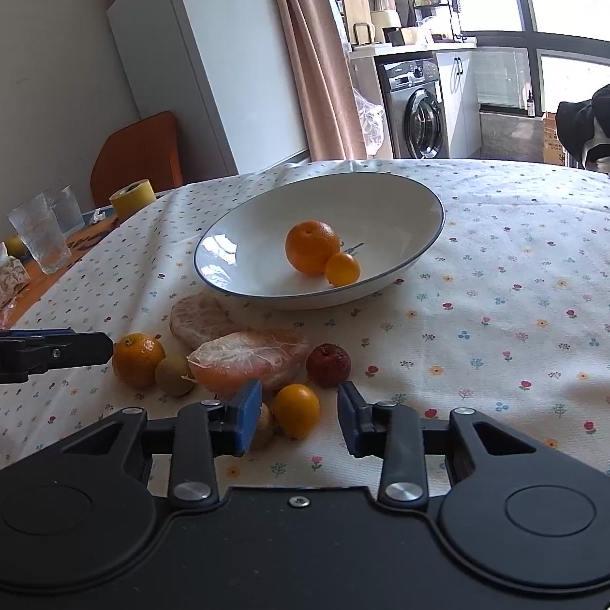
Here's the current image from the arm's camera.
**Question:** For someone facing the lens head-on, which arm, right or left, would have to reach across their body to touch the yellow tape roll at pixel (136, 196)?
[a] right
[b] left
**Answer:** b

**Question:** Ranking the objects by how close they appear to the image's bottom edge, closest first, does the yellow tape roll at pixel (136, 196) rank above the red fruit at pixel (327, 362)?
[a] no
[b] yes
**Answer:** a

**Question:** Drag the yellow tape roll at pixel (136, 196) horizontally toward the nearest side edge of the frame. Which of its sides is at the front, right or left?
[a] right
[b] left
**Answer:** b

